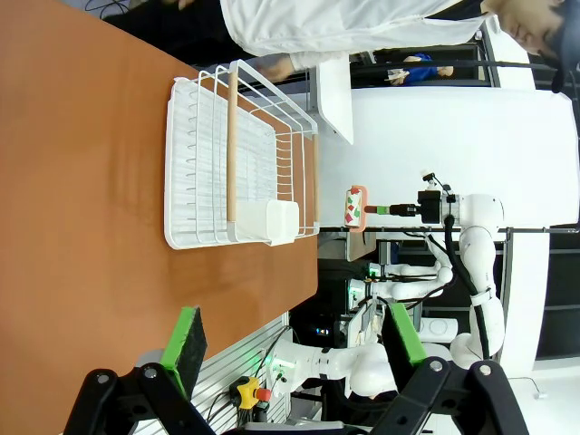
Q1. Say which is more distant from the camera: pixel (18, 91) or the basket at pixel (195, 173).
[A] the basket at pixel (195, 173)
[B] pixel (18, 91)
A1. [A] the basket at pixel (195, 173)

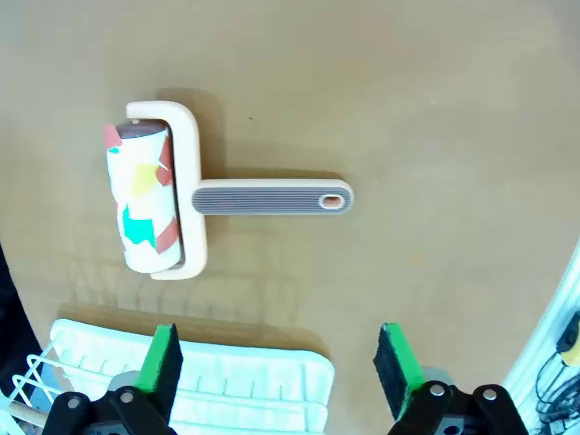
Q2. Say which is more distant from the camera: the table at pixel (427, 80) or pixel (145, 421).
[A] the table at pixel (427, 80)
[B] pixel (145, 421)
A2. [A] the table at pixel (427, 80)

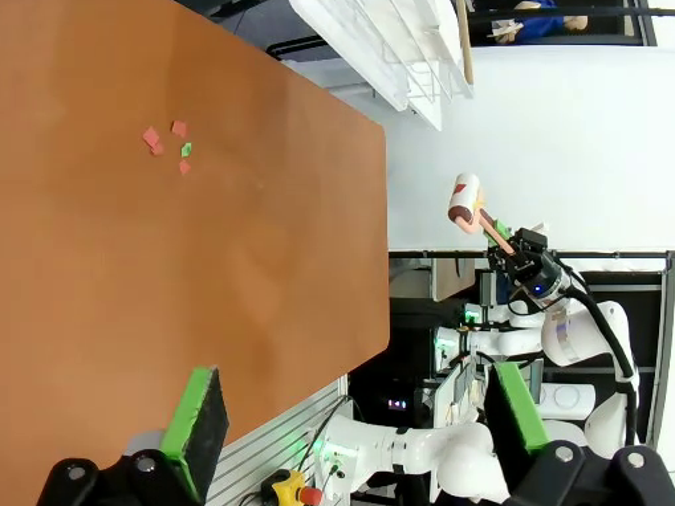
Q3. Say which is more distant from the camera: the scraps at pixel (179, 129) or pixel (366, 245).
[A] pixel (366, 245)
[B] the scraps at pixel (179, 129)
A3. [A] pixel (366, 245)

